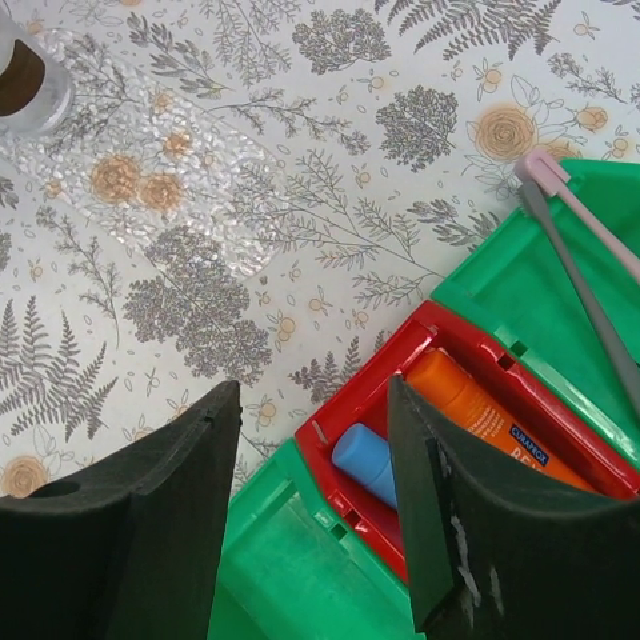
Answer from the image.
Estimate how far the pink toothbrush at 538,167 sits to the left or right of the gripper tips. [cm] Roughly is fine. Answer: Roughly 13 centimetres right for the pink toothbrush at 538,167.
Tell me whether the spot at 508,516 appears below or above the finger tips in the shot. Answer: The spot at 508,516 appears below the finger tips in the shot.
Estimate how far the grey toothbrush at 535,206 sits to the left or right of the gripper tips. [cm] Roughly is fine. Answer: Roughly 13 centimetres right for the grey toothbrush at 535,206.
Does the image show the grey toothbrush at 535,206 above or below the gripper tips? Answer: The grey toothbrush at 535,206 appears above the gripper tips in the image.
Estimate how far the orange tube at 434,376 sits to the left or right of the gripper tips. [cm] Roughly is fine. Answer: Roughly 6 centimetres right for the orange tube at 434,376.
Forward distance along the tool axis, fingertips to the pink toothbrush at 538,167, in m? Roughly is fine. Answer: About 0.18 metres, forward only.
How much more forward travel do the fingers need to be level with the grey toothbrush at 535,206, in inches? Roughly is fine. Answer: The grey toothbrush at 535,206 is 6 inches ahead.
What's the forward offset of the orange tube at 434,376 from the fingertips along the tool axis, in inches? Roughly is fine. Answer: About 3 inches.
